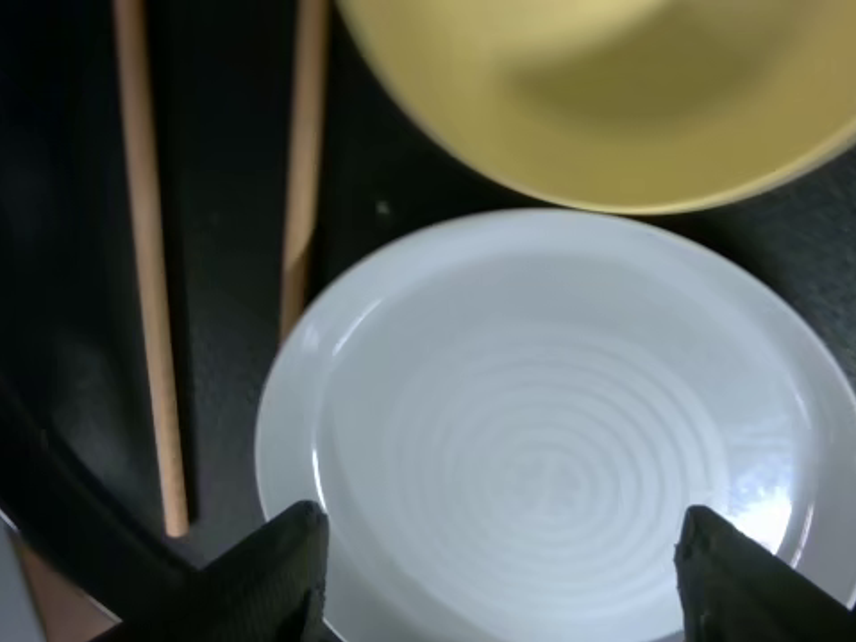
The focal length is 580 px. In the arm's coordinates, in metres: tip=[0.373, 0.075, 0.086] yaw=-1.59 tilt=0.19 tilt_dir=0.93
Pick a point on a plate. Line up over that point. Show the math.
Plate: pixel (549, 381)
Spot straight below the gripper: (545, 346)
Gap right in the image ≈ 0.002 m
Gap up in the image ≈ -0.012 m
Image right, in the arm's axes = (cos(yaw), sin(yaw)) = (cos(-1.59), sin(-1.59)) = (-0.019, -1.000)
Image up, in the arm's axes = (-sin(yaw), cos(yaw)) = (1.000, -0.019)
Move = gap right · image right + gap up · image up = 0.002 · (-0.019, -1.000) + (-0.012) · (1.000, -0.019) = (-0.012, -0.002) m
Goal = tip + move = (0.373, 0.075) + (-0.012, -0.002) = (0.361, 0.073) m
Length of the move = √((-0.012)² + (-0.002)²) = 0.012 m
Lined up already (within 0.02 m)? 0.012 < 0.02, so yes
